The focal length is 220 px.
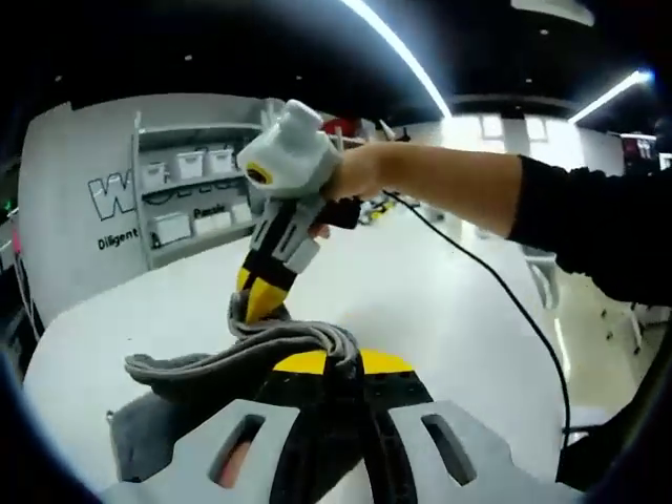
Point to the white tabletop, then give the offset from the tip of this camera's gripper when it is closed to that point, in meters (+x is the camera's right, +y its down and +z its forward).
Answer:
[441,305], offset (0.165, 0.035, 0.200)

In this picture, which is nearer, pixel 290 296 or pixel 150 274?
pixel 290 296

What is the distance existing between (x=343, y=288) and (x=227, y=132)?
2.516 m

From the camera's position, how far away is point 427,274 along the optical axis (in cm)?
44.1

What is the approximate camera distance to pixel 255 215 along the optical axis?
2.844m

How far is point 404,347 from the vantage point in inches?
9.77

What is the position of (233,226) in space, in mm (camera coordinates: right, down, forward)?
(-1178, -280, 2269)

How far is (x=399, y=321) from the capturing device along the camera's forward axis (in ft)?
0.989

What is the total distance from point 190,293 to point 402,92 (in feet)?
15.662

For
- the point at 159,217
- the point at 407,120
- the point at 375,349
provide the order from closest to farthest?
the point at 375,349 < the point at 159,217 < the point at 407,120

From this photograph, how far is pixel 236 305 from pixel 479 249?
0.598 m

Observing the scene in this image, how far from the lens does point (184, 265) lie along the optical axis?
0.741 meters

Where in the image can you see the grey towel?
(240, 363)

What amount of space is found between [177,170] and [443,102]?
4.579m

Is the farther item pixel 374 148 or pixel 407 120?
pixel 407 120

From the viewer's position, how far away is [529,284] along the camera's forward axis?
313 mm

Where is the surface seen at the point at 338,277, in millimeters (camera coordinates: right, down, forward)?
(-3, 57, 485)

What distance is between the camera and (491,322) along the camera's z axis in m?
0.250

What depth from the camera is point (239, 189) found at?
9.019 feet
